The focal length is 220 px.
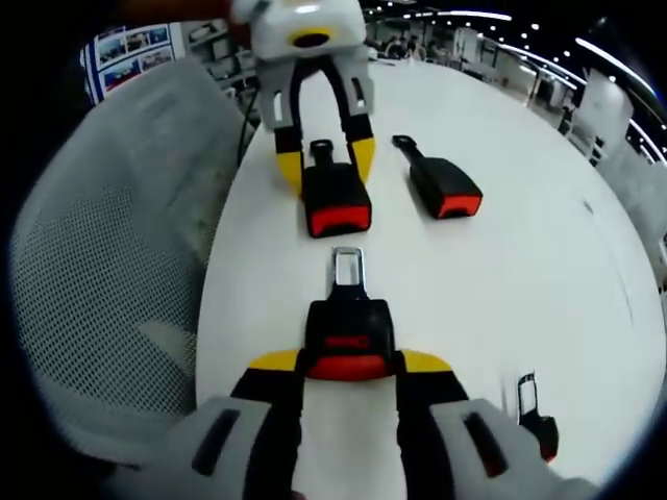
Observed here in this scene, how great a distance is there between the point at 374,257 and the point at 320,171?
0.091 m

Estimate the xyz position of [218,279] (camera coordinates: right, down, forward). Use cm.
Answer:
(-9.7, 1.9, 15.6)

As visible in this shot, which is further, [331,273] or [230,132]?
[230,132]

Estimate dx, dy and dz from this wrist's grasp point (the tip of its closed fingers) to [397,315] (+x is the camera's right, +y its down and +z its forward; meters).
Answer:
(0.034, -0.022, 0.013)

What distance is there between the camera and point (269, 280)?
15.5 cm

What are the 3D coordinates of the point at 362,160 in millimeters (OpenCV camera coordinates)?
(19, -82, 179)

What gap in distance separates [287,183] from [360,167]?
0.079m

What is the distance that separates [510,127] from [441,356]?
22.94 inches

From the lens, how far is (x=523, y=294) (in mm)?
139

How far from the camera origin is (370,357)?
0.344ft

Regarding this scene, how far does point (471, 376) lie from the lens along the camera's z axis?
0.111 metres

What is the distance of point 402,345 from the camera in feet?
0.419

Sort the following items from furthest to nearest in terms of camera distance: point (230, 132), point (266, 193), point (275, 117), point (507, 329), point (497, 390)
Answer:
point (230, 132), point (266, 193), point (275, 117), point (507, 329), point (497, 390)

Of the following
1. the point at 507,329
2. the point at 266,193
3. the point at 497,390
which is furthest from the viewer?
the point at 266,193

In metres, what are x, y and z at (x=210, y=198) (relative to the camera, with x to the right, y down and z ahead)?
(-0.155, -0.068, 0.224)

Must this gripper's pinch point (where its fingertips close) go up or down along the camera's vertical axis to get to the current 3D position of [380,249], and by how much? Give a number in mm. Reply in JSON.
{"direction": "up", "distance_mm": 66}

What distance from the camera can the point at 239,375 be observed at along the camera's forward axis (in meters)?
0.117

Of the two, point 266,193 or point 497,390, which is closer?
point 497,390

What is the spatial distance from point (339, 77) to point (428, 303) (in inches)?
7.47

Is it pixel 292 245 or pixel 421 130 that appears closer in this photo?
pixel 292 245

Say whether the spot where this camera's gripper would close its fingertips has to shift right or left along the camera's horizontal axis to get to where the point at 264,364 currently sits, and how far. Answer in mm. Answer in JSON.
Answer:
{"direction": "left", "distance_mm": 38}

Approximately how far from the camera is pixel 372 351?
0.107 m

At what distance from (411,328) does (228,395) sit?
0.129 meters

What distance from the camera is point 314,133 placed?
27.7cm

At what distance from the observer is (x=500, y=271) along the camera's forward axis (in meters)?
0.152

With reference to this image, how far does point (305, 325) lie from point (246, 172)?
0.199 meters

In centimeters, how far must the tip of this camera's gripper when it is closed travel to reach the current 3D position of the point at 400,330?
3.8
